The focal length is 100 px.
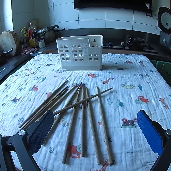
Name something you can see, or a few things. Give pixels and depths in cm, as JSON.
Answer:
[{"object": "empty white utensil holder", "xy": [81, 52], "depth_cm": 39.7}, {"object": "gas hob", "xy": [134, 42], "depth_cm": 83.2}]

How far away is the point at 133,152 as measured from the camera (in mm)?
158

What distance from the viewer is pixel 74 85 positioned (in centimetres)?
35.8

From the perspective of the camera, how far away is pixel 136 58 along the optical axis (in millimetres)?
528

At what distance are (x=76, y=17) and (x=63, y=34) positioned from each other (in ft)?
0.888

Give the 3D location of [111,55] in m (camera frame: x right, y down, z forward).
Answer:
(0.151, -0.176, 0.573)

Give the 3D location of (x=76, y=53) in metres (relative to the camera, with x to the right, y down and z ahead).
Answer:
(-0.038, -0.131, 0.401)

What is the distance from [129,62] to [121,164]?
472 mm

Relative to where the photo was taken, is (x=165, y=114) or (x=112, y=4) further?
(x=112, y=4)

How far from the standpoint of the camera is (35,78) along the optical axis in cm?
42.0

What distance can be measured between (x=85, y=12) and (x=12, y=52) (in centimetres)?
93.0

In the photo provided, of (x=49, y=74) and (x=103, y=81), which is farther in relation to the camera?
(x=49, y=74)

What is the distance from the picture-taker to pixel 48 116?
0.317 ft

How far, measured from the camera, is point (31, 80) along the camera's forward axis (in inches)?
16.31

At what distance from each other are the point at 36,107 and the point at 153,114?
1.112ft

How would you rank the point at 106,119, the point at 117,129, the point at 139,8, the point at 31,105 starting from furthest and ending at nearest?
the point at 139,8
the point at 31,105
the point at 106,119
the point at 117,129

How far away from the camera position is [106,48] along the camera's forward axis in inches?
29.64

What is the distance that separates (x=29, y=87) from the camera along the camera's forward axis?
0.367 meters
